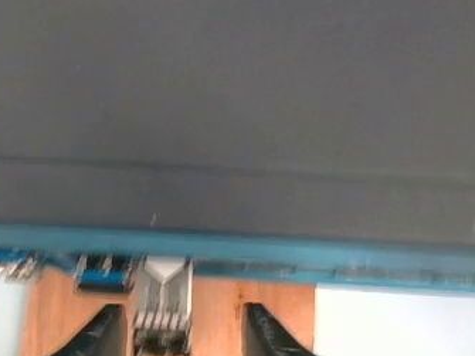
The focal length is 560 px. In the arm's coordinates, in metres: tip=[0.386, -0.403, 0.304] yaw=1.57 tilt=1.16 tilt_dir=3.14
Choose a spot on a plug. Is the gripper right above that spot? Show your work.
Plug: pixel (163, 315)
Where the gripper would land: (182, 316)
Gap right in the image ~ -0.004 m
Gap up in the image ~ -0.002 m
Image right, in the arm's axes = (cos(yaw), sin(yaw)) = (cos(1.57), sin(1.57)) = (0.001, 1.000)
Image up, in the arm's axes = (-sin(yaw), cos(yaw)) = (-1.000, 0.001)
Move = gap right * image right + gap up * image up = -0.004 * (0.001, 1.000) + (-0.002) * (-1.000, 0.001) = (0.002, -0.004) m
Target = tip + move = (0.386, -0.403) + (0.002, -0.004) = (0.388, -0.407) m
Length of the move = sqrt(0.002**2 + (-0.004)**2) = 0.004 m
Lined up (within 0.02 m)? 0.004 < 0.02, so yes
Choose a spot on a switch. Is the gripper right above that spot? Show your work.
Switch: pixel (185, 47)
Where the gripper would land: (182, 316)
Gap right in the image ~ 0.002 m
Gap up in the image ~ 0.062 m
Image right, in the arm's axes = (cos(yaw), sin(yaw)) = (cos(1.57), sin(1.57)) = (0.001, 1.000)
Image up, in the arm's axes = (-sin(yaw), cos(yaw)) = (-1.000, 0.001)
Move = gap right * image right + gap up * image up = 0.002 * (0.001, 1.000) + 0.062 * (-1.000, 0.001) = (-0.062, 0.002) m
Target = tip + move = (0.386, -0.403) + (-0.062, 0.002) = (0.324, -0.401) m
Length of the move = sqrt((-0.062)**2 + 0.002**2) = 0.062 m
Lined up (within 0.02 m)? 0.062 >= 0.02, so no
